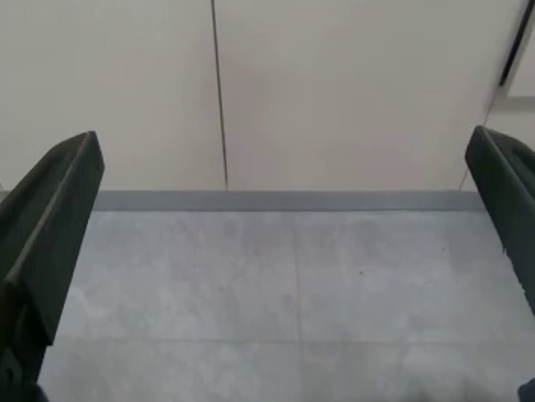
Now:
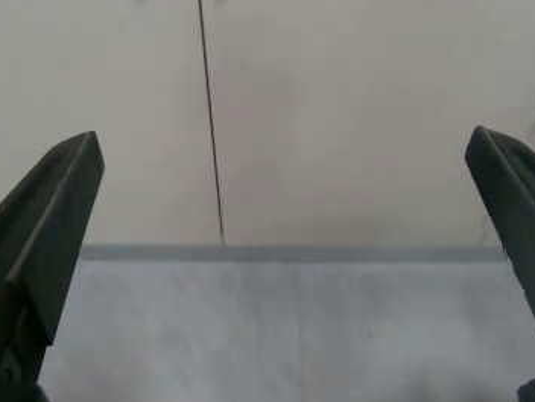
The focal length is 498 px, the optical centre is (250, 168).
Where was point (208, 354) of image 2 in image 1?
[214, 289]
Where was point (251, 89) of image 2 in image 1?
[253, 38]
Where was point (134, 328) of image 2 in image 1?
[146, 268]
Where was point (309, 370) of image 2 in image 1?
[305, 303]
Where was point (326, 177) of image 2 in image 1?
[319, 123]
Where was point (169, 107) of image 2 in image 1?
[181, 55]
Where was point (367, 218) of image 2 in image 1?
[357, 164]
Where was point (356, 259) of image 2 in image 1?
[348, 210]
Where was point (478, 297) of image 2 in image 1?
[459, 241]
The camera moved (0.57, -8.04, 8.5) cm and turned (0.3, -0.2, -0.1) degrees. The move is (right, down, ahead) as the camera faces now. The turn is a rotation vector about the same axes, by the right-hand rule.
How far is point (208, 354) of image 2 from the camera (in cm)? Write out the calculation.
Match in image 1: (214, 289)
Lens distortion: small
Without the rotation = (214, 289) rotated by (-0.3, 0.2, 0.1) degrees = (215, 292)
Parallax in y = 292 − 354 = -62 px
Pixels from centre = 292 − 168 = 124 px
Depth = (focal length × move down − pixels from centre × move ahead) / parallax = (498 × (-8.04) − 124 × 8.5) / (-62) = (-4003.92 − 1054) / (-62) = -5057.92 / (-62) = 81.6 cm
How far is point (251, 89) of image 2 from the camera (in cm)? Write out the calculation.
Match in image 1: (253, 38)
Lens distortion: small
Without the rotation = (253, 38) rotated by (-0.3, 0.2, 0.1) degrees = (255, 41)
Parallax in y = 41 − 89 = -48 px
Pixels from centre = 41 − 168 = -127 px
Depth = (focal length × move down − pixels from centre × move ahead) / parallax = (498 × (-8.04) − (-127) × 8.5) / (-48) = (-4003.92 − (-1079.5)) / (-48) = -2924.42 / (-48) = 60.9 cm
